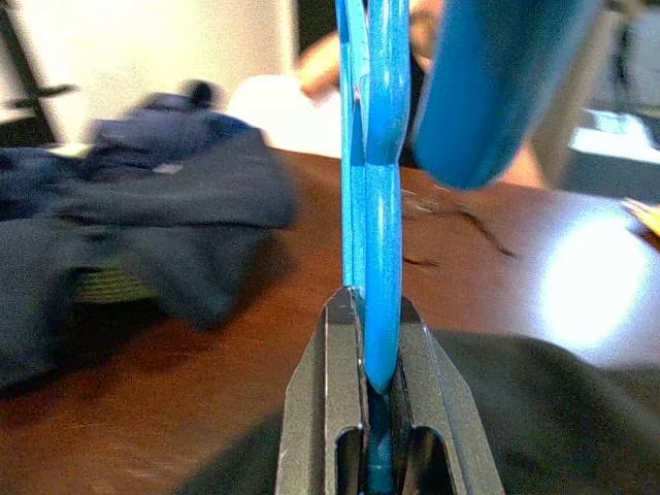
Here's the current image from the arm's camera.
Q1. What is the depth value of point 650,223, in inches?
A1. 19.4 in

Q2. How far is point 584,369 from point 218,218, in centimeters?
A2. 29.5 cm

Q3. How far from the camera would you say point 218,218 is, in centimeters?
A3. 36.3 cm

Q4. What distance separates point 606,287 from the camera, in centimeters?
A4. 41.1 cm

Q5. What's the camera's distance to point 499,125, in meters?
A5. 0.067 m

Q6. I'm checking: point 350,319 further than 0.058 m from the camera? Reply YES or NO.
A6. YES

